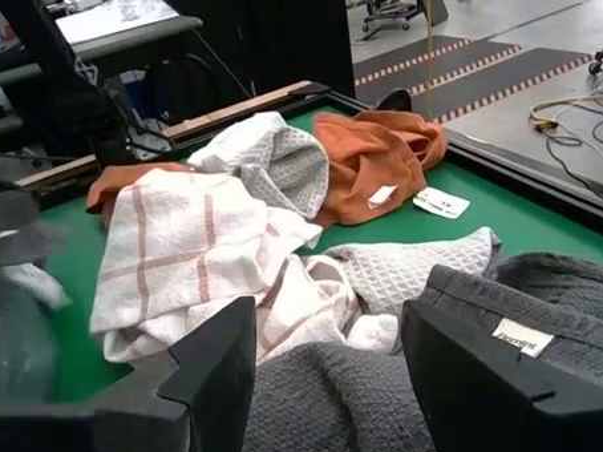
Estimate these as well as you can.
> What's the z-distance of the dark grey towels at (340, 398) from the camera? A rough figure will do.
14 cm.
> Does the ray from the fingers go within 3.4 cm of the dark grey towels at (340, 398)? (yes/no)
No.
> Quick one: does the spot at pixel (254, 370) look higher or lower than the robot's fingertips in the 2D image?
Lower.
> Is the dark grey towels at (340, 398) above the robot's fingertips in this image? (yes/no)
No.
